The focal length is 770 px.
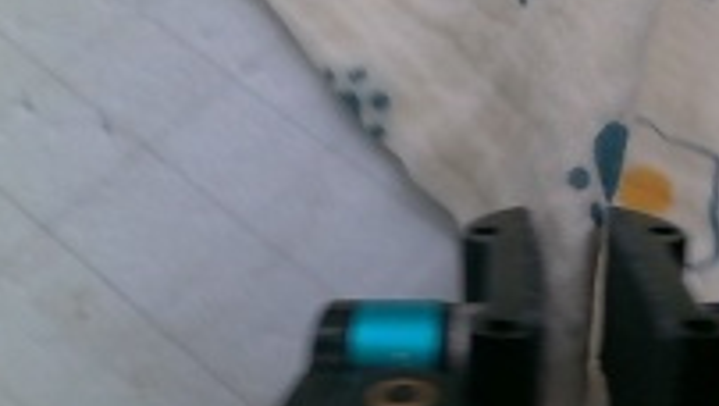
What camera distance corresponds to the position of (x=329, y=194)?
0.131 metres

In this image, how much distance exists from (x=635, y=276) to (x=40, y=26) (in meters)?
0.118

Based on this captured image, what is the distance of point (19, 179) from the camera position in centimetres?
13.4

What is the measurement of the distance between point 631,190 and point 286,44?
0.070 meters

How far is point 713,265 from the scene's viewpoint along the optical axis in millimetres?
100

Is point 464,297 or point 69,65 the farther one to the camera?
point 69,65

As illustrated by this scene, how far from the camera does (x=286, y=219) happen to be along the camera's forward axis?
129 millimetres

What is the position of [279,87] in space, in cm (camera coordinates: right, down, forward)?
(-1.3, -2.0, 14.3)

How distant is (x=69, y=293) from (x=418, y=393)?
0.074m

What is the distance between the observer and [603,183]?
106 millimetres

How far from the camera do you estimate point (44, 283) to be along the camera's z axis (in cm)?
12.4

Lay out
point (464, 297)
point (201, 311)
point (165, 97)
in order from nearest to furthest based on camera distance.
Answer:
point (464, 297) < point (201, 311) < point (165, 97)

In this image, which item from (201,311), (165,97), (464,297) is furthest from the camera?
(165,97)

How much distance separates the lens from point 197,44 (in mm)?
148

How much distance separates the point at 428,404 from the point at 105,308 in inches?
2.79

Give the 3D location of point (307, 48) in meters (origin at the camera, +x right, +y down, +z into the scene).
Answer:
(-0.009, -0.028, 0.147)

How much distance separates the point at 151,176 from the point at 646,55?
0.086m

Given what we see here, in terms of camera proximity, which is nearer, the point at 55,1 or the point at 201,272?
the point at 201,272

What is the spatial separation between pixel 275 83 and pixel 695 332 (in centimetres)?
9.3

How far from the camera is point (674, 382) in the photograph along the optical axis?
0.069 metres

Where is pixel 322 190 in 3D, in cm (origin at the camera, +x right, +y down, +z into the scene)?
(-0.6, -0.2, 13.1)

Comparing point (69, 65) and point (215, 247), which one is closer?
point (215, 247)

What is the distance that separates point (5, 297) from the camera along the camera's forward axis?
0.406ft
